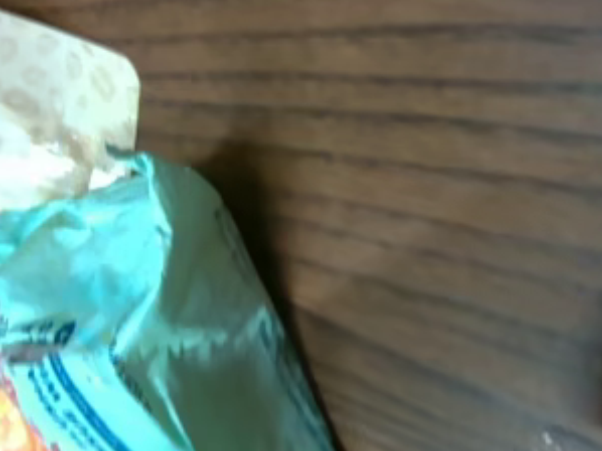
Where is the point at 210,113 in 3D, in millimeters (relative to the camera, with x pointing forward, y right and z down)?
(138, -19, -23)

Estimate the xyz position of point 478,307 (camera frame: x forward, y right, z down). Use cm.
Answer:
(11.1, 3.0, 1.4)

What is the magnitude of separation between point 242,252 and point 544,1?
69 mm

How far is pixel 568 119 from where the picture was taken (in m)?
0.094

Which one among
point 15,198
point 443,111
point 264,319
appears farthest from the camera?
point 15,198

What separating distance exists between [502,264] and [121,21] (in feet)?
0.320

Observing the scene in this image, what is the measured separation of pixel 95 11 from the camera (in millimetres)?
152

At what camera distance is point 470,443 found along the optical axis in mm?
119

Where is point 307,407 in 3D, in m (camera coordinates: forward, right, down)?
(0.138, 0.001, 0.039)

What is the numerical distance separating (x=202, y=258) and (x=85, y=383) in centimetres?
3.2

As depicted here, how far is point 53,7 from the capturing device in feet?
0.529

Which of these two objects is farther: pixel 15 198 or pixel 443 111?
pixel 15 198

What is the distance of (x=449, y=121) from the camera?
0.105 m

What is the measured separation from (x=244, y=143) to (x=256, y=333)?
0.038 meters

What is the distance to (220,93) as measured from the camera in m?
0.135

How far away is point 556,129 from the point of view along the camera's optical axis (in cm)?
9.5

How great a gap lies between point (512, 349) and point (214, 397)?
0.183 feet

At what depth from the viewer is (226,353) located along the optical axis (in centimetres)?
12.6

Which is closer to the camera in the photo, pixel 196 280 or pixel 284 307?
pixel 196 280

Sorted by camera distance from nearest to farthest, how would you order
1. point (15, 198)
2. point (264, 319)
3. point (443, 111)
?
point (443, 111), point (264, 319), point (15, 198)

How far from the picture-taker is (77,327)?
0.122 m

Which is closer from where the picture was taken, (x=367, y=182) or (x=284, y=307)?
(x=367, y=182)

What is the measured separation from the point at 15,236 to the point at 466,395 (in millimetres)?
106
